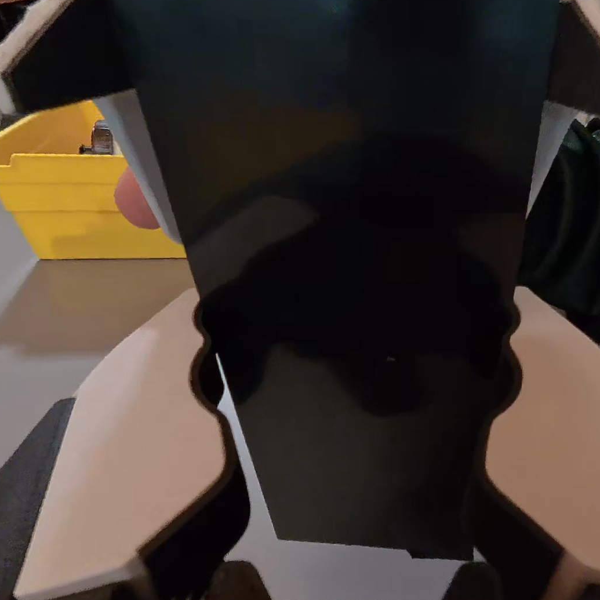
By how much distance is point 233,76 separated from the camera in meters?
0.086

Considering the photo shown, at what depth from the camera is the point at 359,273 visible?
102 mm

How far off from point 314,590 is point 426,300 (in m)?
0.179

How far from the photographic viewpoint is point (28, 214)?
17.46 inches

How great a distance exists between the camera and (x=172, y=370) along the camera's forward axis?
9.8cm

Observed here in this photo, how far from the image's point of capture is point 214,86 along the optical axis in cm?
8.8

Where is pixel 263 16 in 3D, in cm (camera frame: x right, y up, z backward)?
(-0.5, 4.5, -7.9)

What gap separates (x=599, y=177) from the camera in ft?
1.067

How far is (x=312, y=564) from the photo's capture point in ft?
0.737

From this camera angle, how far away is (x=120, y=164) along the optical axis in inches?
15.93

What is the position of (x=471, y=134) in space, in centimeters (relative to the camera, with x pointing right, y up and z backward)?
(3.1, 2.9, -8.1)

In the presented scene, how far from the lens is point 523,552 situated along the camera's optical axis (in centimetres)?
6.1

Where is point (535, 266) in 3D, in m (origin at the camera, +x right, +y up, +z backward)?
(0.183, 0.026, -0.339)

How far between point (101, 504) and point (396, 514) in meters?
0.104
